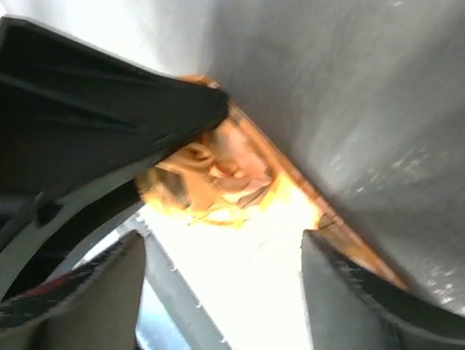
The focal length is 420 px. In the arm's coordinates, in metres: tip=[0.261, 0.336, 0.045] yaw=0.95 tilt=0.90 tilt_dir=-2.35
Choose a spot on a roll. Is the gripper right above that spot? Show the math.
Roll: pixel (213, 172)
Spot straight below the gripper: (283, 200)
Offset right in the image ≈ -0.018 m
Offset up in the image ≈ 0.013 m
Image right, in the arm's axes = (cos(yaw), sin(yaw)) = (cos(0.95), sin(0.95)) = (0.582, 0.813)
Image up, in the arm's axes = (-sin(yaw), cos(yaw)) = (-0.813, 0.582)
Move = offset right × image right + offset up × image up = -0.018 × (0.582, 0.813) + 0.013 × (-0.813, 0.582) = (-0.021, -0.007) m
Target = tip + move = (0.261, 0.336) + (-0.021, -0.007) = (0.240, 0.329) m
Length of the move = √((-0.021)² + (-0.007)²) = 0.022 m
Lined up (within 0.02 m)? 0.022 ≥ 0.02, so no
